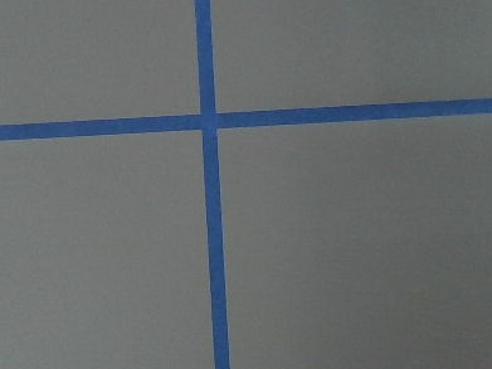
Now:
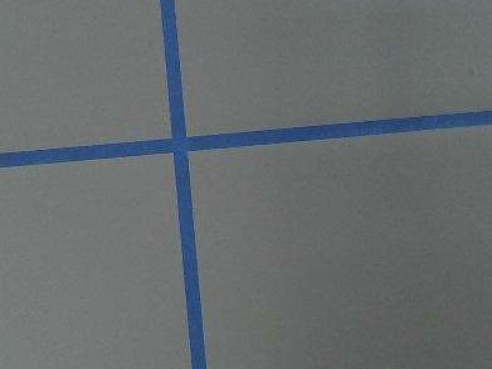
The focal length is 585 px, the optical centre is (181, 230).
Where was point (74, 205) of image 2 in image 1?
[95, 182]
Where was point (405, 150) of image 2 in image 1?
[447, 135]
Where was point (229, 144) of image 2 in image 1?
[261, 122]
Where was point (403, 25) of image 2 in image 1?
[450, 1]
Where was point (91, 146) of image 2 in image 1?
[114, 120]
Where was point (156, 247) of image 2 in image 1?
[180, 229]
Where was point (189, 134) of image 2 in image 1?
[218, 110]
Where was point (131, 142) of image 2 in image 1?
[157, 117]
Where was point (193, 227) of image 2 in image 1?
[219, 209]
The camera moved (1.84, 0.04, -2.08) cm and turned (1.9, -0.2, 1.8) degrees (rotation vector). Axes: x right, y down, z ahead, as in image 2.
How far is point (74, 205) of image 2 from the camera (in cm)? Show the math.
In image 1: (95, 182)
Lens distortion: small
Corrected for the turn = (95, 182) rotated by (-1.9, 0.2, -1.8) degrees = (96, 204)
Shift in x = 96 - 74 = 22 px
Pixels from centre = 96 - 181 = -85 px
Depth = (focal length * move right - pixels from centre * move ahead) / shift = (585 * 1.84 - (-85) * (-2.08)) / 22 = (1076.4 - 176.8) / 22 = 899.6 / 22 = 40.9 cm
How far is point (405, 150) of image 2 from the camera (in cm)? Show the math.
In image 1: (447, 135)
Lens distortion: small
Corrected for the turn = (447, 135) rotated by (-1.9, 0.2, -1.8) degrees = (445, 146)
Shift in x = 445 - 405 = 40 px
Pixels from centre = 445 - 181 = 264 px
Depth = (focal length * move right - pixels from centre * move ahead) / shift = (585 * 1.84 - 264 * (-2.08)) / 40 = (1076.4 - (-549.12)) / 40 = 1625.52 / 40 = 40.6 cm
